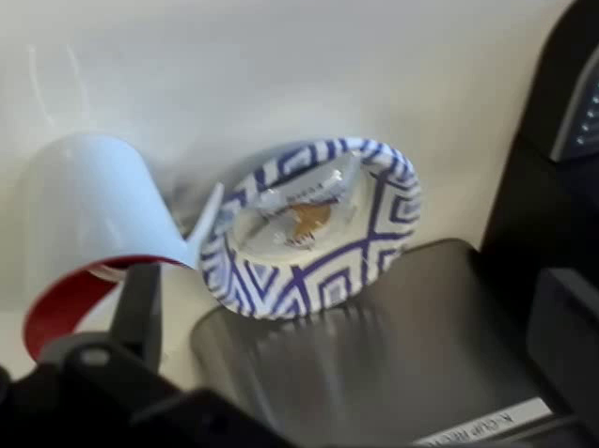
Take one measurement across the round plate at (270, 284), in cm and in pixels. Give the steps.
Physical size ≈ 14.8 cm
Edges: (214, 295), (407, 159)
Apparent size = √((407 − 214)² + (295 − 159)²) = 236 px
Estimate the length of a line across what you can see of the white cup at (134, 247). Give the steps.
Physical size ≈ 8.7 cm
Edges: (24, 247), (199, 247)
Apparent size = 199 − 24 = 175 px
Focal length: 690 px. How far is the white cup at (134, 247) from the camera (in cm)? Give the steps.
Distance = focal length × physical size ÷ apparent size = 690 × 8.7 ÷ 175 = 34.3 cm
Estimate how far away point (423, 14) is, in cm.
39.5
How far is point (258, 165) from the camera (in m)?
0.435
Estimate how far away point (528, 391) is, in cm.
44.9
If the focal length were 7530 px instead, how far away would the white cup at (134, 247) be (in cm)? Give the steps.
Distance = focal length × physical size ÷ apparent size = 7530 × 8.7 ÷ 175 = 374.3 cm
